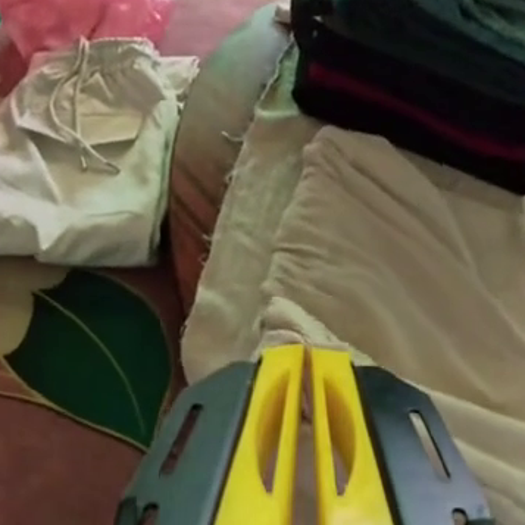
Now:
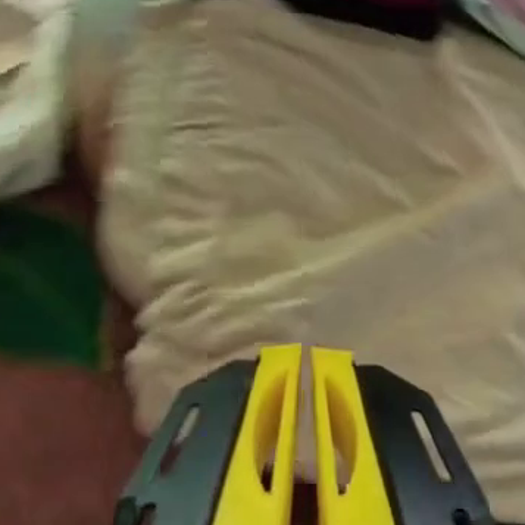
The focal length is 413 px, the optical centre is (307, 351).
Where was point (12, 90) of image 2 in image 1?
[121, 163]
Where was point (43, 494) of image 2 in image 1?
out of view
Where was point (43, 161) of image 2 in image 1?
[137, 245]
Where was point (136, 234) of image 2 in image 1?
[209, 351]
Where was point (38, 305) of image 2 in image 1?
[106, 376]
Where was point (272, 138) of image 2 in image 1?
[350, 284]
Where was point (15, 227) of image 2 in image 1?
[100, 295]
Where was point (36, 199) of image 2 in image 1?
[124, 276]
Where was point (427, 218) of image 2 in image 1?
[473, 387]
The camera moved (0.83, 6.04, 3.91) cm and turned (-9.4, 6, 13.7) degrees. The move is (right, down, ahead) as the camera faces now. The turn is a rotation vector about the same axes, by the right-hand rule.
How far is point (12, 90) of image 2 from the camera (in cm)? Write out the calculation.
Match in image 1: (121, 163)
Lens distortion: too large to triangulate
Estimated depth ≈ 33.5 cm
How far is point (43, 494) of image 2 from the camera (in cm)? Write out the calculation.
Match in image 1: out of view, so can't triangulate
Estimated depth ≈ 32.0 cm
